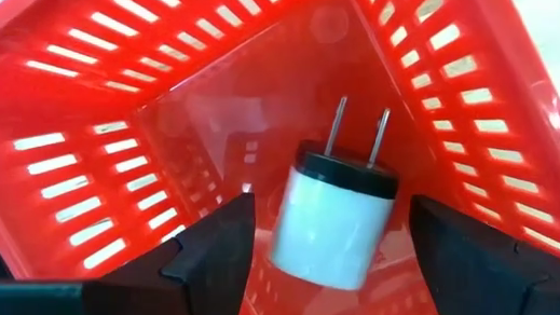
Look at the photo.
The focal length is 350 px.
Q: Of the basket floor @ x=222, y=120 and the white plug @ x=337, y=227, which has the smaller depth?
A: From the camera's viewpoint, the closer of the basket floor @ x=222, y=120 and the white plug @ x=337, y=227 is the white plug.
Q: How much distance separates the camera from the point at x=353, y=97 (inches)?
A: Relative to the camera, the point at x=353, y=97 sits at a depth of 4.7 in.
Q: distance the white plug @ x=337, y=227 and the basket floor @ x=222, y=120
(Unit: inches)
A: distance from the white plug @ x=337, y=227 to the basket floor @ x=222, y=120 is roughly 2.4 in
Q: How far does the camera sit from the point at x=530, y=113 (inches)?
A: In camera coordinates, the point at x=530, y=113 has a depth of 2.4 in.
Q: What's the z-distance of the point at x=194, y=53 from the camera (inches)?
A: From where the picture was taken, the point at x=194, y=53 is about 4.9 in away.
Q: The point at x=353, y=97 is how far from the point at x=530, y=113 (inches)?
A: The segment joining the point at x=530, y=113 and the point at x=353, y=97 has a length of 2.5 in.
Q: From this vantage point, how far off is the point at x=475, y=79 (inches)?
A: In this image, the depth of the point at x=475, y=79 is roughly 2.8 in.
